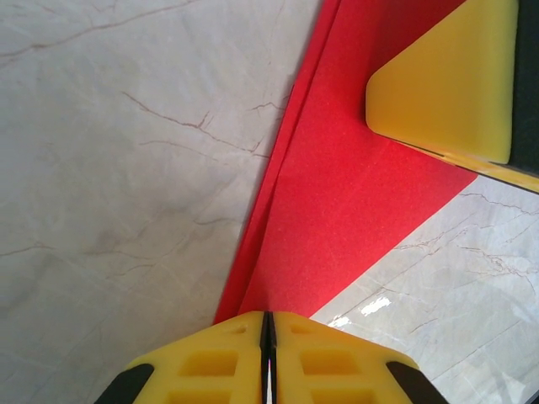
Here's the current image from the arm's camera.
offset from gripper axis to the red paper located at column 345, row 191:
Right by 23 millimeters and up by 33 millimeters.
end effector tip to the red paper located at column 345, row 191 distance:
45 millimeters.
